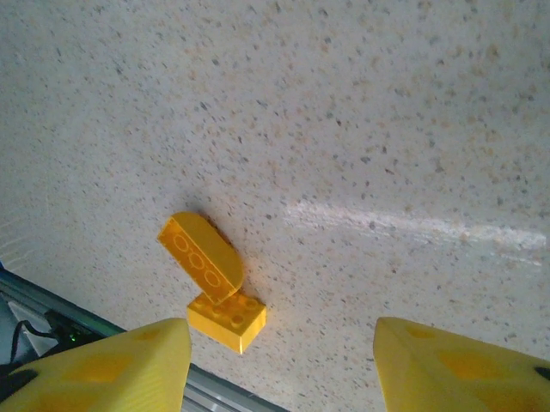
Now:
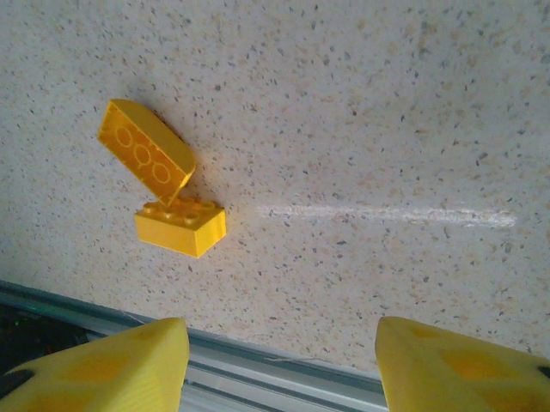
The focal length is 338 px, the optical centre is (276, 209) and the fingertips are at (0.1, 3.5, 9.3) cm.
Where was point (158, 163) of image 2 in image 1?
[210, 271]
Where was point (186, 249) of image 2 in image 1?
[231, 345]
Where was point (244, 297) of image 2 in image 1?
[277, 372]
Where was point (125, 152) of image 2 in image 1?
[180, 254]
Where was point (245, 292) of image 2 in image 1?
[278, 369]
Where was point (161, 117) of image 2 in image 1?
[213, 223]
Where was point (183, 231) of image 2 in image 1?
[229, 333]
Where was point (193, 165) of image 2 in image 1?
[241, 276]
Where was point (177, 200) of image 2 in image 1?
[224, 300]
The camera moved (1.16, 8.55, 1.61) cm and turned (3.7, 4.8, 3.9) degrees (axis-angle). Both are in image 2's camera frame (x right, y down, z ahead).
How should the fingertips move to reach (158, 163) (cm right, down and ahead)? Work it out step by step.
Same point in image 1: (210, 271)
Lens distortion: small
Without the rotation = (210, 271) rotated by (-3.7, -4.8, -3.9) degrees = (184, 301)
Shift in y = 301 − 163 = 138 px
Pixels from centre = 301 − 209 = 92 px
Depth = (focal length × move down − pixels from centre × move ahead) ÷ shift = (338 × 8.55 − 92 × 1.61) ÷ 138 = (2889.9 − 148.12) ÷ 138 = 2741.78 ÷ 138 = 19.9 cm
Right of the camera = (x − centre x) × depth ÷ focal length = (158 − 276) × 19.9 ÷ 338 = -6.9 cm
Down from the camera = (y − centre y) × depth ÷ focal length = (163 − 209) × 19.9 ÷ 338 = -2.7 cm
Offset = (right, down, depth) − fingertips = (-6.9, -2.7, 19.9) − (0.1, 3.5, 9.3) = (-7.0, -6.2, 10.6) cm
Between the fingers? no
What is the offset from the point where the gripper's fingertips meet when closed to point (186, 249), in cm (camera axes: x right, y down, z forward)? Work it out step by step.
Same point in image 1: (231, 345)
Lens distortion: small
Without the rotation = (231, 345) rotated by (-3.7, -4.8, -3.9) degrees = (211, 377)
Shift in y = 377 − 249 = 128 px
Pixels from centre = 377 − 209 = 168 px
Depth = (focal length × move down − pixels from centre × move ahead) ÷ shift = (338 × 8.55 − 168 × 1.61) ÷ 128 = (2889.9 − 270.48) ÷ 128 = 2619.42 ÷ 128 = 20.5 cm
Right of the camera = (x − centre x) × depth ÷ focal length = (186 − 276) × 20.5 ÷ 338 = -5.5 cm
Down from the camera = (y − centre y) × depth ÷ focal length = (249 − 209) × 20.5 ÷ 338 = 2.4 cm
Offset = (right, down, depth) − fingertips = (-5.5, 2.4, 20.5) − (0.1, 3.5, 9.3) = (-5.6, -1.1, 11.2) cm
Between the fingers? no
